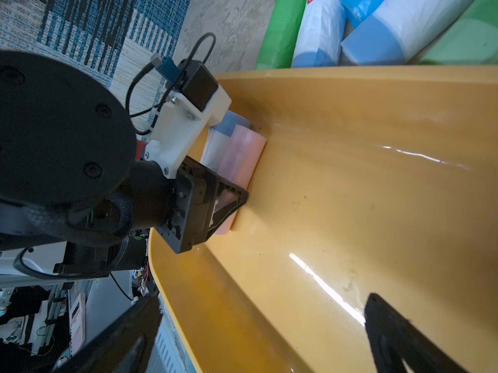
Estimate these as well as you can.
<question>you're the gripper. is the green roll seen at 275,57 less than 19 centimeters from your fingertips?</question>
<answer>no</answer>
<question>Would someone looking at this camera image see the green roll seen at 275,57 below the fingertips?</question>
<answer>no</answer>
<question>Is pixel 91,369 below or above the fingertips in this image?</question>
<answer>below</answer>
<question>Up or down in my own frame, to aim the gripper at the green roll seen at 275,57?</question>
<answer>up</answer>
